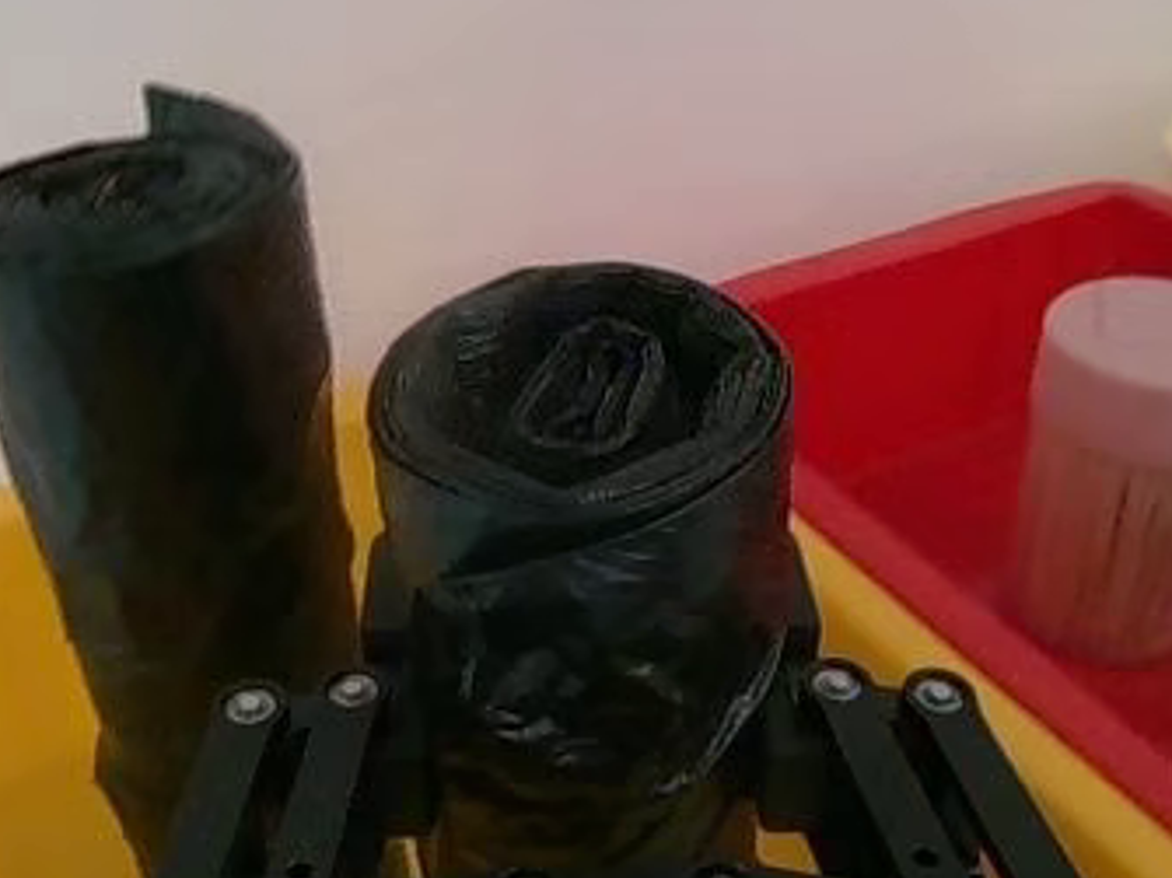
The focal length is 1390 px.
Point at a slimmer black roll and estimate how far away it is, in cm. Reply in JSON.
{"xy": [131, 274], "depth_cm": 17.2}
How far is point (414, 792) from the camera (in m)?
0.152
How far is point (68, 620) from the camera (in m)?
0.210
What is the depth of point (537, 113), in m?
0.393
